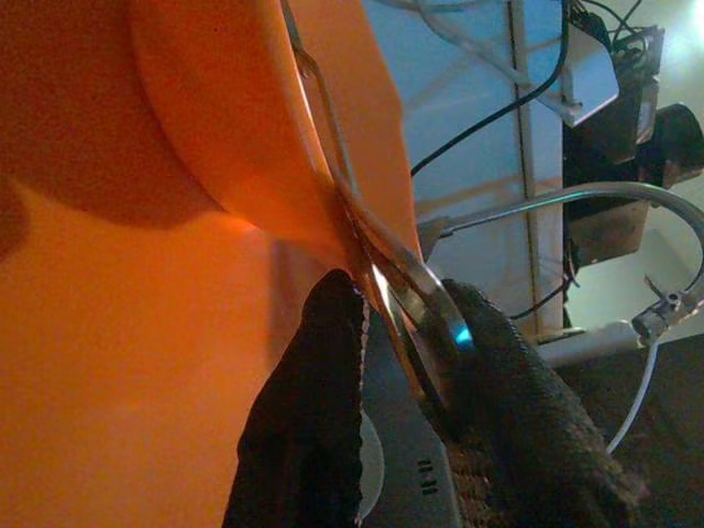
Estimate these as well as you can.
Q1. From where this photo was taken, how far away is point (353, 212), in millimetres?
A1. 84 mm

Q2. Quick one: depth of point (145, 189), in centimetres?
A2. 12.2 cm

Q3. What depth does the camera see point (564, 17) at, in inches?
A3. 16.0 in

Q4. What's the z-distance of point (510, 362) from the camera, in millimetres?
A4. 66 mm

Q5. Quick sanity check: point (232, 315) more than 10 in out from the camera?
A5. No

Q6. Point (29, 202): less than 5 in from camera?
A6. Yes

